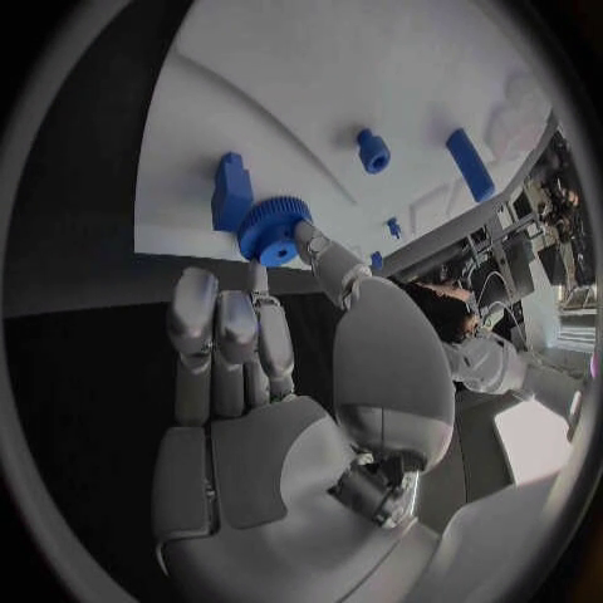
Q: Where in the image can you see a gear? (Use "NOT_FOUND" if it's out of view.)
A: <270, 231>
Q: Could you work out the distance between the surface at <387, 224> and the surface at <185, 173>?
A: 210 millimeters
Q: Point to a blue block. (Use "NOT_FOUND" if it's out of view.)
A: <230, 189>
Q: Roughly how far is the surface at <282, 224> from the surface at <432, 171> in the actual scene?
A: 139 millimeters
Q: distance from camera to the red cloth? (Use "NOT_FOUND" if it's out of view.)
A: NOT_FOUND
